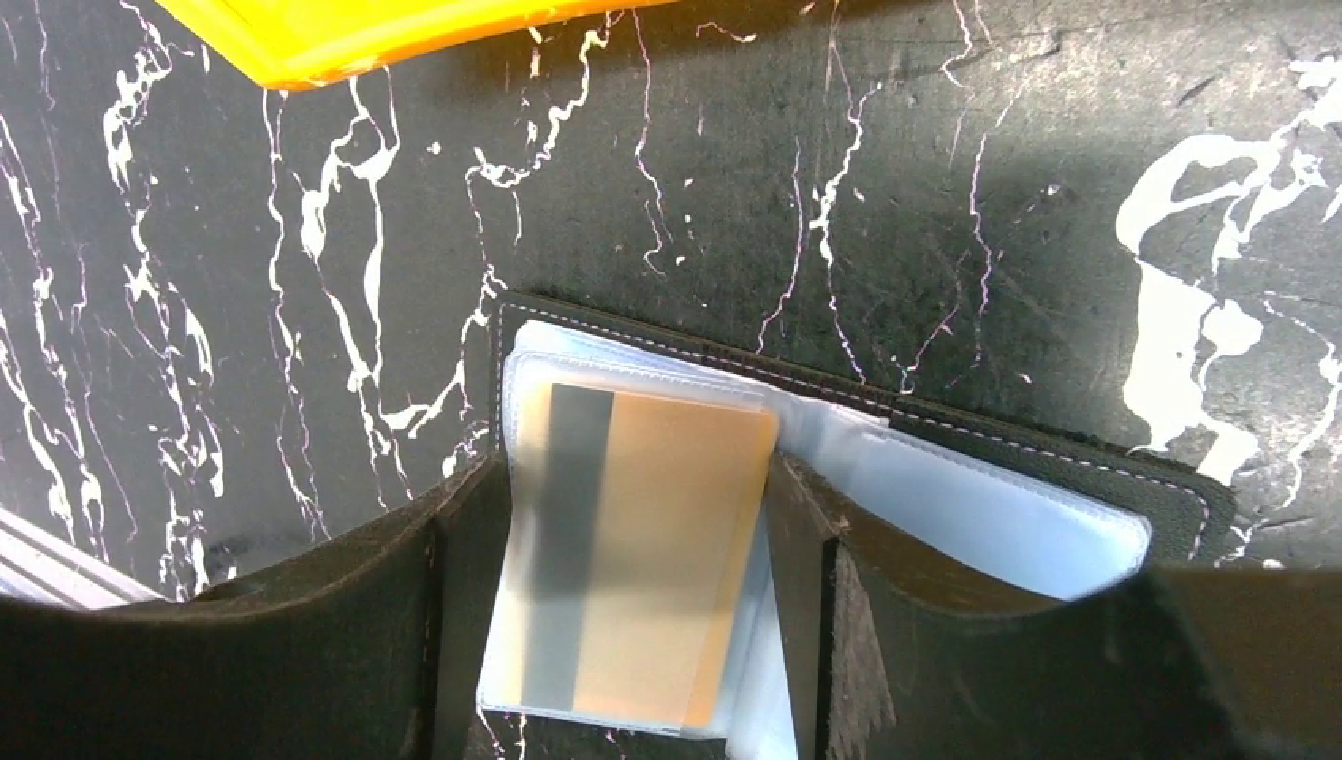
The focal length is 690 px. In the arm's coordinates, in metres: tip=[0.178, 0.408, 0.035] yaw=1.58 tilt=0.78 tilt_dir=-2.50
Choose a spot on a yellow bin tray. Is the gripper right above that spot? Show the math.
Yellow bin tray: at (299, 43)
Going straight down, the gripper lands at: (636, 468)
Gap right in the picture: about -0.070 m
Gap up in the picture: about 0.089 m
Picture right, in the arm's axes = (cos(yaw), sin(yaw)) = (cos(1.58), sin(1.58)) = (-0.009, 1.000)
Picture up, in the arm's axes = (-sin(yaw), cos(yaw)) = (-1.000, -0.009)
Move = gap right * picture right + gap up * picture up = -0.070 * (-0.009, 1.000) + 0.089 * (-1.000, -0.009) = (-0.088, -0.071) m
Goal = tip + move = (0.178, 0.408) + (-0.088, -0.071) = (0.090, 0.337) m
Distance to move = sqrt((-0.088)^2 + (-0.071)^2) = 0.113 m
Lined up (within 0.02 m)? 0.113 >= 0.02, so no
